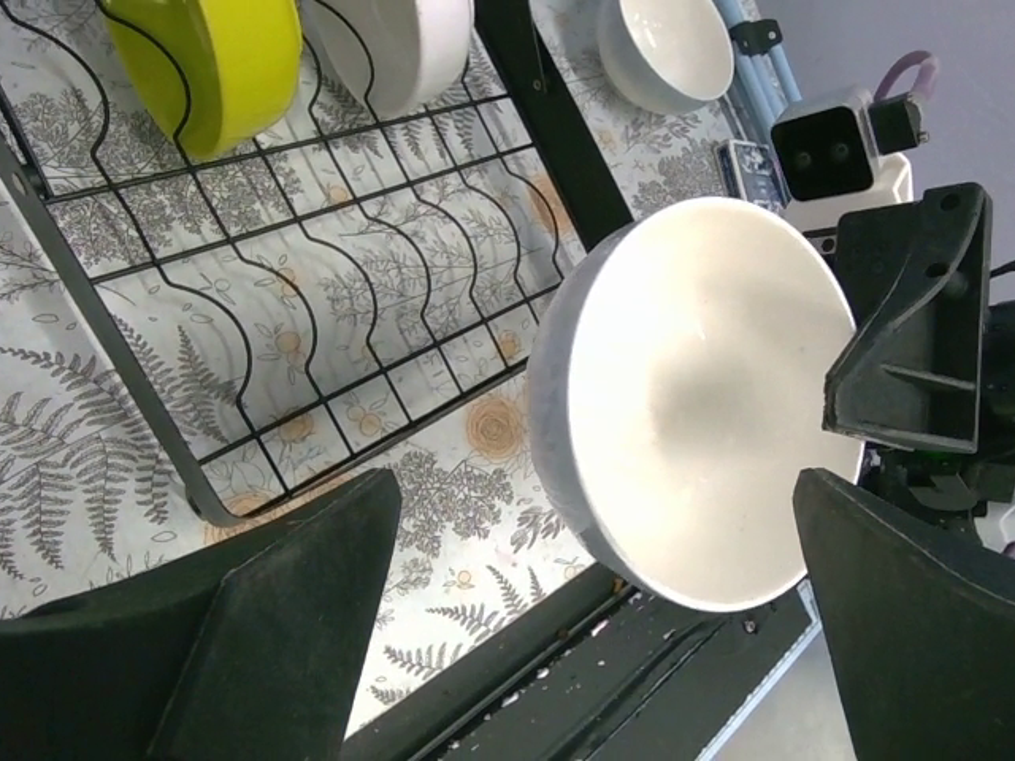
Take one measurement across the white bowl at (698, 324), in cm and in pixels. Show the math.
Physical size ≈ 11.3 cm
Edges: (680, 203), (708, 609)
Size in pixels = √((708 − 680)² + (609 − 203)²) = 407 px
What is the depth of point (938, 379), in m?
0.240
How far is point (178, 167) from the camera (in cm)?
34.2
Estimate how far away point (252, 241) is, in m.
0.358
